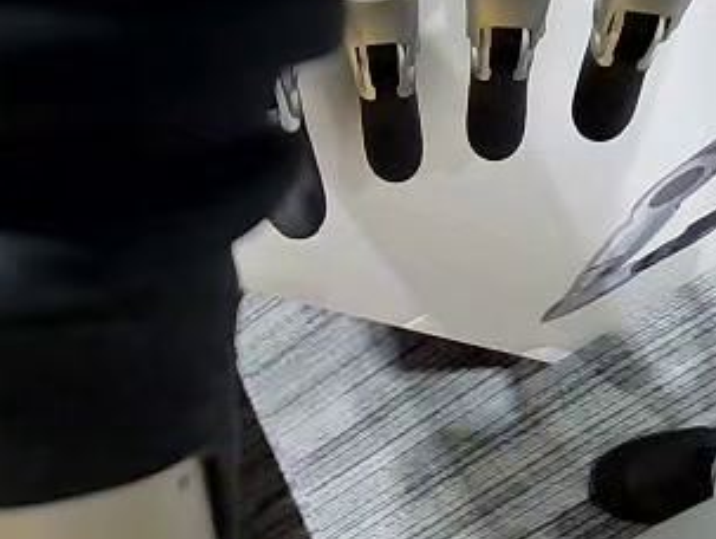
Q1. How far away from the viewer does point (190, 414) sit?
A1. 69 mm

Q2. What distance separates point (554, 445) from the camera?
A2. 559 mm

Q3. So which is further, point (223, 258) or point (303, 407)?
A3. Point (303, 407)

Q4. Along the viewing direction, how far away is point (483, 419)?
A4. 587 mm

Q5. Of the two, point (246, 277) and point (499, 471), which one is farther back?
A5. Point (499, 471)

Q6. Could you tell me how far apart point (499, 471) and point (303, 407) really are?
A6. 191 mm

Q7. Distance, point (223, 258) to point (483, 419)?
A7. 551 mm

